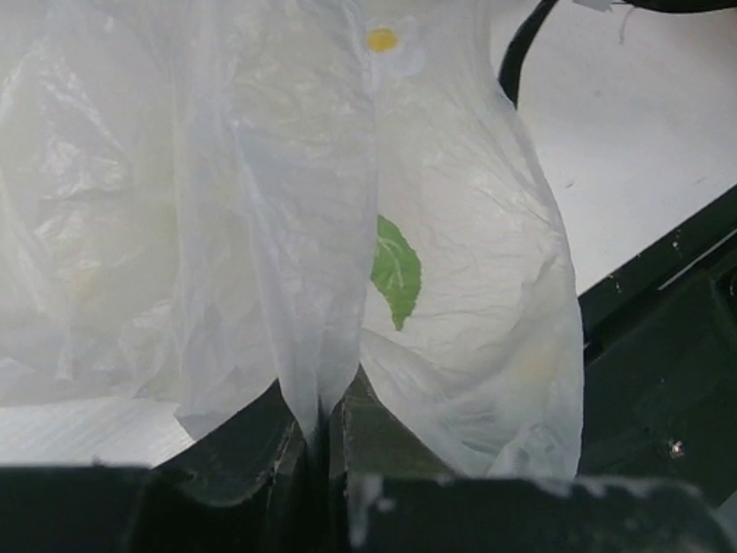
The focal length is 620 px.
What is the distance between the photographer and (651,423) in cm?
36.3

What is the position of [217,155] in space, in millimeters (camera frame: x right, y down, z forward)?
(-64, -51, 262)

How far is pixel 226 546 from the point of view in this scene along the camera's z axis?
1.78 inches

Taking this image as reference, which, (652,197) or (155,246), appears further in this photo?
(652,197)

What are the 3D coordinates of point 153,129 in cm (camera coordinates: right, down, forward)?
(-9.3, -6.3, 26.7)

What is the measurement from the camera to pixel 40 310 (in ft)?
0.833

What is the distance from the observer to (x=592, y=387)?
13.84 inches

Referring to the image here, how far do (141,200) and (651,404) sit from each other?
0.987ft

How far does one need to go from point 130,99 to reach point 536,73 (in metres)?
0.215

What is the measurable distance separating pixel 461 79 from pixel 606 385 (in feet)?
0.617

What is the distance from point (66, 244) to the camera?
258 mm

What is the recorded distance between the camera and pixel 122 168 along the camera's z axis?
0.263 meters

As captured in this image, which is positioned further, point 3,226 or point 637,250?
point 637,250

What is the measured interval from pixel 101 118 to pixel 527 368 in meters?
0.237

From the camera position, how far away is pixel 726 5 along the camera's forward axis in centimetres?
18.1

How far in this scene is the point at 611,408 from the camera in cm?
35.5

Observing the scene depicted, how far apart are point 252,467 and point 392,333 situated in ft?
0.750

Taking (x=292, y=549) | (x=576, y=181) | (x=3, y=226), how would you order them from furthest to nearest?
1. (x=576, y=181)
2. (x=3, y=226)
3. (x=292, y=549)

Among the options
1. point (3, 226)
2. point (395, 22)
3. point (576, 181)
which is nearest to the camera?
point (3, 226)

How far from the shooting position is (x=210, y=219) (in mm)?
263

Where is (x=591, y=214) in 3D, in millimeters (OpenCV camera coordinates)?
(126, -35, 357)

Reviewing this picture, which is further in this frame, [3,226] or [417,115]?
[417,115]
